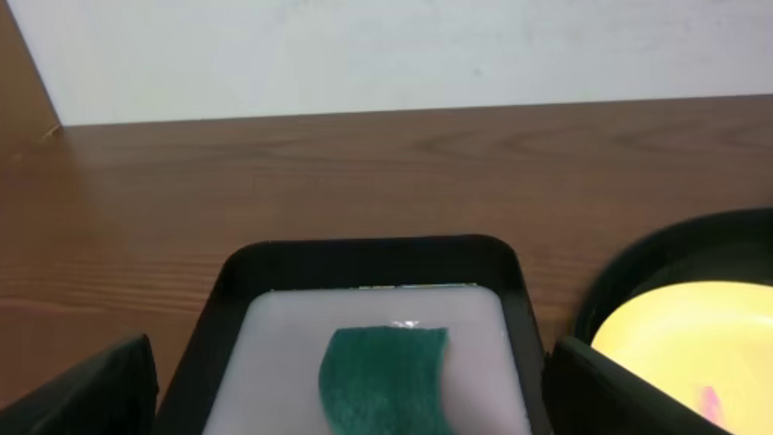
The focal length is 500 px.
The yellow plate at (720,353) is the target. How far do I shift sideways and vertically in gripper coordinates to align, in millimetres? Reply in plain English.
In the end effector's frame, pointing the fingers straight at the yellow plate at (720,353) calls for a shift of 203 mm to the right and 127 mm down.
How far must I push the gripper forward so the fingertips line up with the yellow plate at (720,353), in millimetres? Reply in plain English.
Moving straight along its axis, the tool tip reaches the level of the yellow plate at (720,353) after 130 mm.
